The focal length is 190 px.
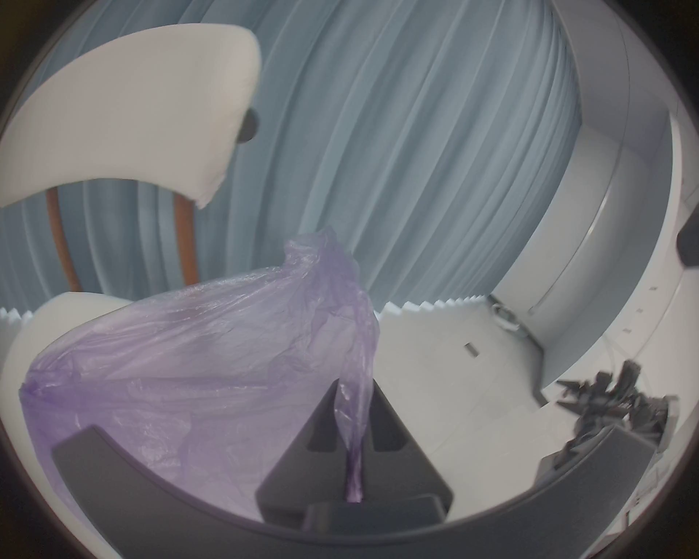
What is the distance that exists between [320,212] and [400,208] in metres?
0.292

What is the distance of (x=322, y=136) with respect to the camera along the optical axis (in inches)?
15.40

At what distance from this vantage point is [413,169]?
0.587 m

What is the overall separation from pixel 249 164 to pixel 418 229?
702 millimetres

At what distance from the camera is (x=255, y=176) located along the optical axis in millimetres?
400

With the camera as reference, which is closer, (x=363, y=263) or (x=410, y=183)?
(x=410, y=183)

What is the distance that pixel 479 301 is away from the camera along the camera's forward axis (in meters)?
1.966

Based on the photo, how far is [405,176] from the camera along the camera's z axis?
1.987ft

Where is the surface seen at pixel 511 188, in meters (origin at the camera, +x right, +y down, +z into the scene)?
(1.036, -0.586, 0.902)

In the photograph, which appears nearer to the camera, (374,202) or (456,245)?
(374,202)

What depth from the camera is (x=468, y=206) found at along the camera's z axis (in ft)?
2.752

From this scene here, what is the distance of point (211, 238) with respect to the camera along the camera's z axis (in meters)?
0.458

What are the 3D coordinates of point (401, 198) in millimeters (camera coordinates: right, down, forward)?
(188, -298, 644)

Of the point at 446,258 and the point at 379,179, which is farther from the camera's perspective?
the point at 446,258

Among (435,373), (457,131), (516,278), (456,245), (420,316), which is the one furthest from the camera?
(516,278)

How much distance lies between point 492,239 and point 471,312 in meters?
0.768

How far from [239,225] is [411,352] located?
962mm

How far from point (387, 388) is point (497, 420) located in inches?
28.70

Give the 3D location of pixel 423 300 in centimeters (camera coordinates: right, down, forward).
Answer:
(54.4, 14.8, 132.4)

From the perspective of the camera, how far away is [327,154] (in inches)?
16.43

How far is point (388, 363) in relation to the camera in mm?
844

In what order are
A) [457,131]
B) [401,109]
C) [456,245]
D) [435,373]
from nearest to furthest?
1. [401,109]
2. [457,131]
3. [435,373]
4. [456,245]

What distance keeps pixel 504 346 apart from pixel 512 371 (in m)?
0.304
